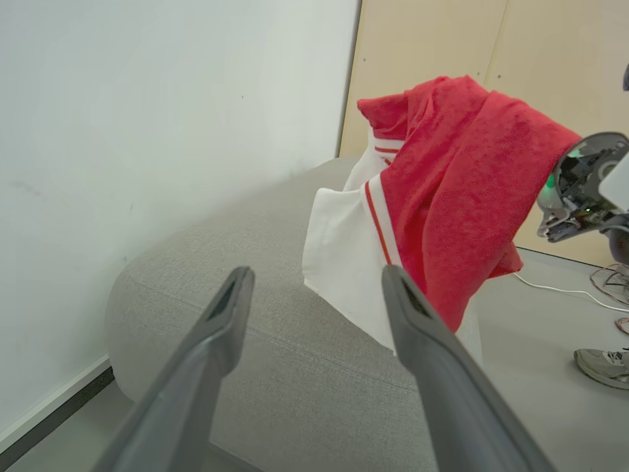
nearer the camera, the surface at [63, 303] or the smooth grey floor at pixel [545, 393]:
the surface at [63, 303]
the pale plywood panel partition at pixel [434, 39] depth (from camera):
56 inches
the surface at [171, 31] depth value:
24 inches
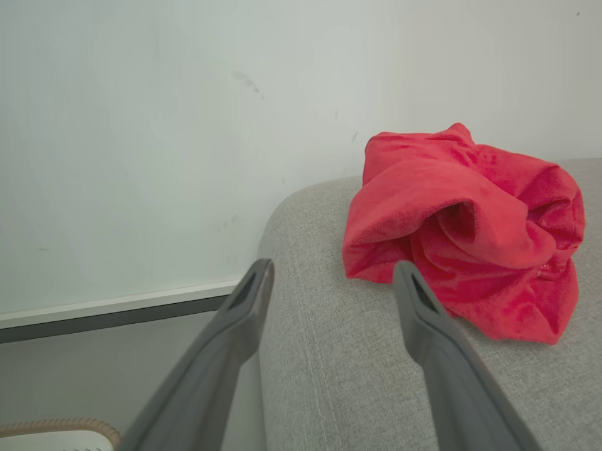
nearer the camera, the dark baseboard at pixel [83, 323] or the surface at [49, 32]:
the surface at [49, 32]
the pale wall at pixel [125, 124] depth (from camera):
18 inches
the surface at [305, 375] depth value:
8 inches
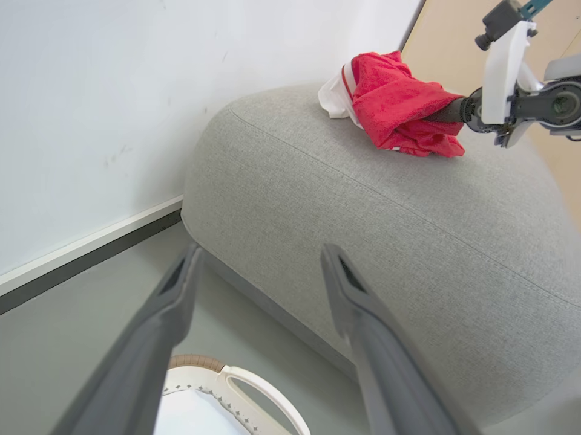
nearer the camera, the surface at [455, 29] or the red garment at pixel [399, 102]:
the red garment at pixel [399, 102]
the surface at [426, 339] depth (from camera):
14 inches
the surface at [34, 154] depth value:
13 inches
